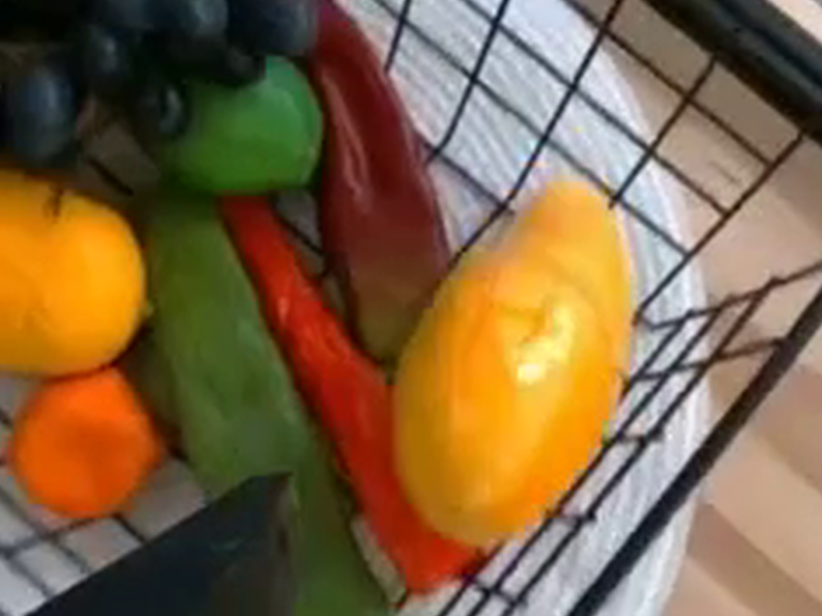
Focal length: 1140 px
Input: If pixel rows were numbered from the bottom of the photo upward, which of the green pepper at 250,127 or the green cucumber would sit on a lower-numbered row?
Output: The green cucumber.
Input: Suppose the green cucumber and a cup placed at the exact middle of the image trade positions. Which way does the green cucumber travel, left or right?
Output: Right.
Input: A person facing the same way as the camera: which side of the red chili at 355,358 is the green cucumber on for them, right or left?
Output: Left.
